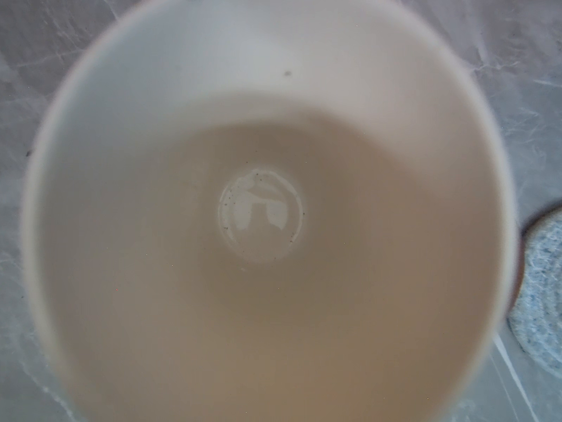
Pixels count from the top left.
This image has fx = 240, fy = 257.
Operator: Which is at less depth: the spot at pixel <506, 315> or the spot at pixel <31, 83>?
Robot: spot at pixel <31, 83>
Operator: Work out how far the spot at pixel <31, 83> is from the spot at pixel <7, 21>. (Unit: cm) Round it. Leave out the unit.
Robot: 4
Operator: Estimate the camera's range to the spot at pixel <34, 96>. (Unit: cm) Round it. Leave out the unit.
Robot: 14
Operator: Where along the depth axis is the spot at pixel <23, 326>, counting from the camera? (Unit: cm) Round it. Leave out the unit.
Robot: 14
